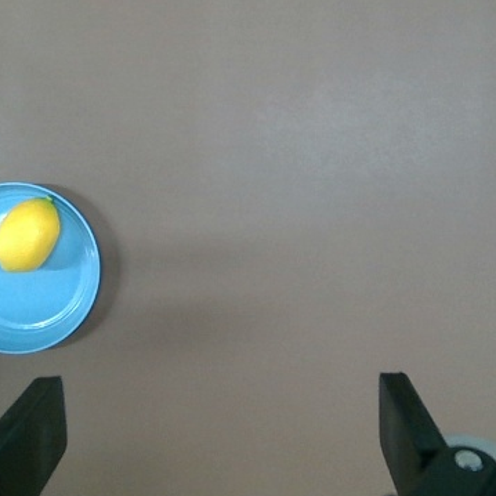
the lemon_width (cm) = 6
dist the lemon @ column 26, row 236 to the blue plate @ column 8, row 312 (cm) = 12
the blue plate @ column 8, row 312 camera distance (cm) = 63
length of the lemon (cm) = 9
